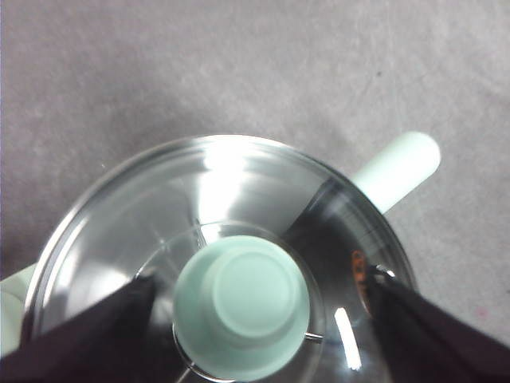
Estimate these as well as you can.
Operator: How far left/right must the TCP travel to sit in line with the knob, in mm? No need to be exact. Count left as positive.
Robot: 7
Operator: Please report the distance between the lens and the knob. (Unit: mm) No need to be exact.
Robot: 107
